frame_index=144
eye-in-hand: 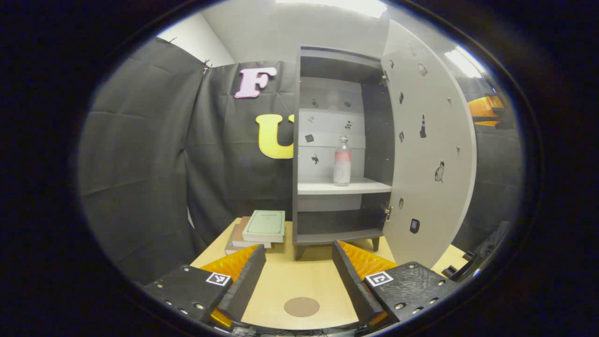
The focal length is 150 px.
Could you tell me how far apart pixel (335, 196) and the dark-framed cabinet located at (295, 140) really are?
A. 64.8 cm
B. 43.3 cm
B
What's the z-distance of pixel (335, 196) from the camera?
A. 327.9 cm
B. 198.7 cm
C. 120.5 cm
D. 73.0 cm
D
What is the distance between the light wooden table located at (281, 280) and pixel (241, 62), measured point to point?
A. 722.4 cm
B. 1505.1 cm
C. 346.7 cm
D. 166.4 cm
D
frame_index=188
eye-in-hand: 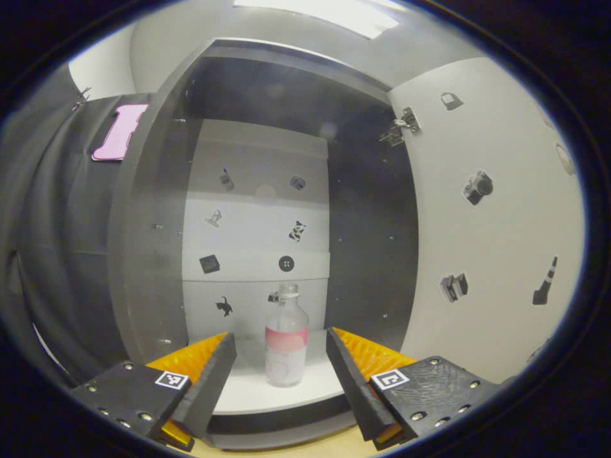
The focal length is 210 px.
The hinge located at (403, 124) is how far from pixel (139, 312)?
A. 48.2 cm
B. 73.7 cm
A
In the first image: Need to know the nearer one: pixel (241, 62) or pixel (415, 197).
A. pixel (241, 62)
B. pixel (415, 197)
B
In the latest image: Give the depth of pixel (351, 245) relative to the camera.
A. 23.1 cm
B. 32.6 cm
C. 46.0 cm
C
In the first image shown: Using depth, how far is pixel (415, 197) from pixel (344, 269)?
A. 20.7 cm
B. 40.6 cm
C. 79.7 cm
B
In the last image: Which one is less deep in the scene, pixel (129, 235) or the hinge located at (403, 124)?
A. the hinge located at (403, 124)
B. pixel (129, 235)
B
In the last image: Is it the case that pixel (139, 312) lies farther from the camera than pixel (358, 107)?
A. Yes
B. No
B
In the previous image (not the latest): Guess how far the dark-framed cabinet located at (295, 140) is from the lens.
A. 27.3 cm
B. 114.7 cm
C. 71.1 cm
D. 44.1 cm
D
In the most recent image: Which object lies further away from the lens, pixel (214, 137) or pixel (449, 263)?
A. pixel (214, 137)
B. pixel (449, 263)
A
